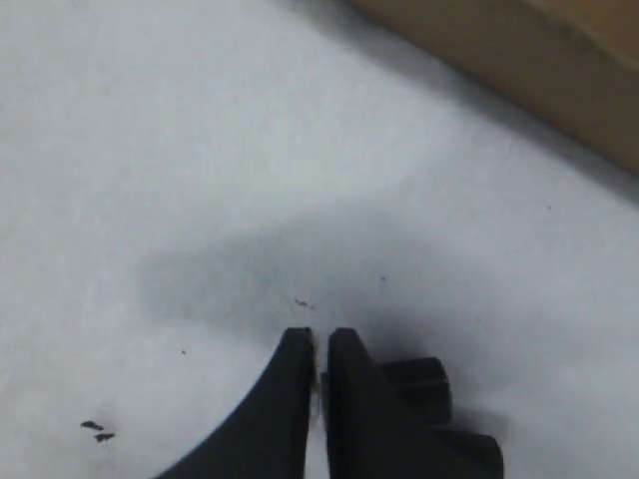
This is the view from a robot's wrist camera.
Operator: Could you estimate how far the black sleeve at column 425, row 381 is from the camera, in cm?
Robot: 12.7 cm or so.
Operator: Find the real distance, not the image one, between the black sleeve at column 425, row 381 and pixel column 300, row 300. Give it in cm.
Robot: About 3.9 cm.
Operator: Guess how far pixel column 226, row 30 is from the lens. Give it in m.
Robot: Maybe 0.120 m.
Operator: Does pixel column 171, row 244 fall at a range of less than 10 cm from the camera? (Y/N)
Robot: N
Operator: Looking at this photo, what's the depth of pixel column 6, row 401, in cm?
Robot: Looks like 13.1 cm.
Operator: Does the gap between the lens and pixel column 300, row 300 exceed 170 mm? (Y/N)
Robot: N
